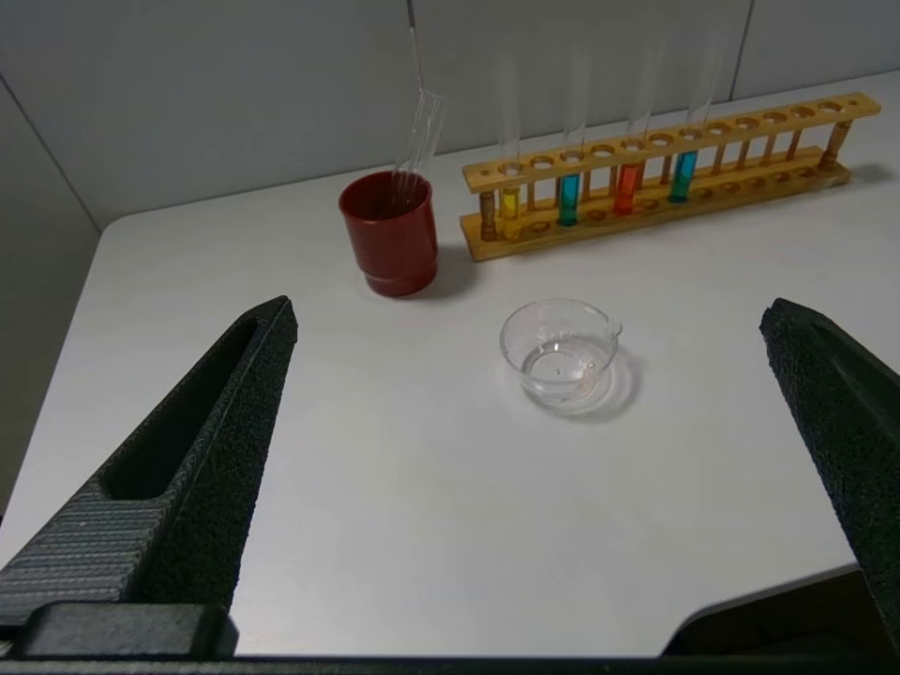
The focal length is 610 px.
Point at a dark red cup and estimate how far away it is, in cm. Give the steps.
Position in the image: (393, 228)
Endpoints: (377, 173), (415, 290)
Apparent span = sqrt((415 - 377)^2 + (290 - 173)^2) = 123 px
Real span: about 11.2 cm
Distance from the camera = focal length * real span / apparent span = 610 * 11.2 / 123 = 55.5 cm
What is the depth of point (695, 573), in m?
0.361
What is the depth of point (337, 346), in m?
0.513
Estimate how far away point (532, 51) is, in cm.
68.0
